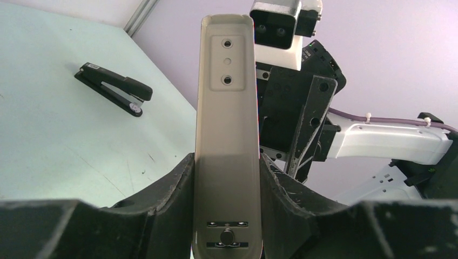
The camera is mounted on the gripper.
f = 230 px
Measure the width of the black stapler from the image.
6 centimetres

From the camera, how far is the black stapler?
50 centimetres

